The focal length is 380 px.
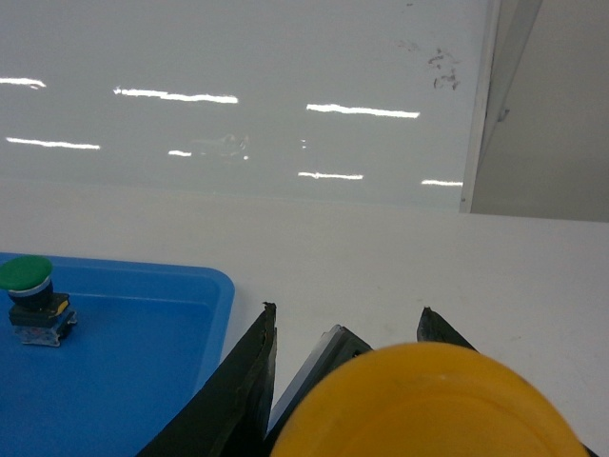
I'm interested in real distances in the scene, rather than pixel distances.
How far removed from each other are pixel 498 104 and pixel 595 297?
334 millimetres

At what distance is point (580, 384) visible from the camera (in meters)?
0.37

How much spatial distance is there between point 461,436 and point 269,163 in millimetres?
547

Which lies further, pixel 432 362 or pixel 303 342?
pixel 303 342

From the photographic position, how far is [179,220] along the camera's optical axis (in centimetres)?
51.8

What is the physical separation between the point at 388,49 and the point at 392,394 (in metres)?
0.60

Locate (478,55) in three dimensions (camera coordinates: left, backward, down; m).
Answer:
(-0.249, -0.579, -0.277)

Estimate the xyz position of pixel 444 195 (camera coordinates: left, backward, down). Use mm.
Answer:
(-216, -630, -69)

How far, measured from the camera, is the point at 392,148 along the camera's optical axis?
602 millimetres

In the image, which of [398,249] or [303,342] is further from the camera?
[398,249]

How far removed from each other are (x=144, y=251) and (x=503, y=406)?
0.45 meters

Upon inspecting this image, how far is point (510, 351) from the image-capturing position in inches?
15.60

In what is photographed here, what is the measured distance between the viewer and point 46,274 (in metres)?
0.30

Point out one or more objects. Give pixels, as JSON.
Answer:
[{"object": "yellow button", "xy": [427, 405]}]

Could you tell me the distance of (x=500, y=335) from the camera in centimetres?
41.4

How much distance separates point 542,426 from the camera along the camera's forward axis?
6.4 centimetres

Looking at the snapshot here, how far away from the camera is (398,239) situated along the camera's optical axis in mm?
538

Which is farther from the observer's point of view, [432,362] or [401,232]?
[401,232]
